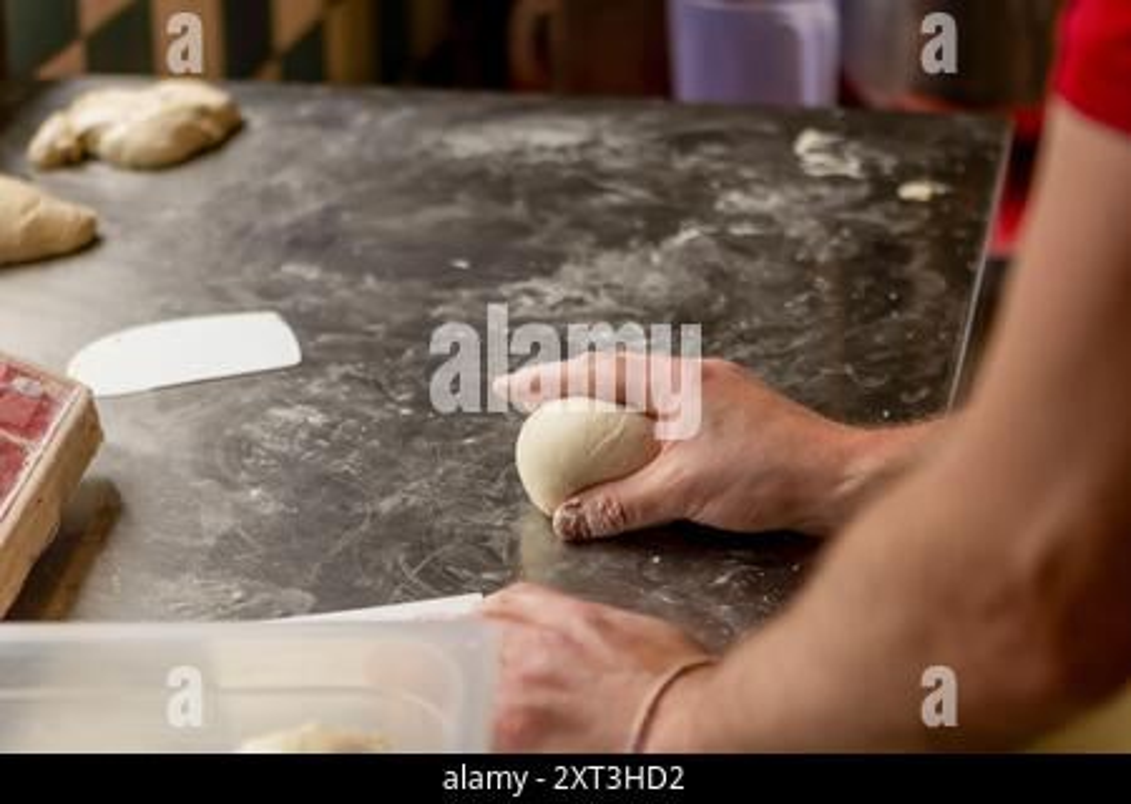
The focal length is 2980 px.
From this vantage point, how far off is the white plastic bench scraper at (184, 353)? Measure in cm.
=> About 169.7 centimetres
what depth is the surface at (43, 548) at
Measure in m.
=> About 1.492 metres
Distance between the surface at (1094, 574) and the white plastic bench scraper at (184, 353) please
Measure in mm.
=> About 723 millimetres
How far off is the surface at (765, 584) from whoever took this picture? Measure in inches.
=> About 57.8 inches
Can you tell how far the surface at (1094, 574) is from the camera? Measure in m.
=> About 1.112 metres
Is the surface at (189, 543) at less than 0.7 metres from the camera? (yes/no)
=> No
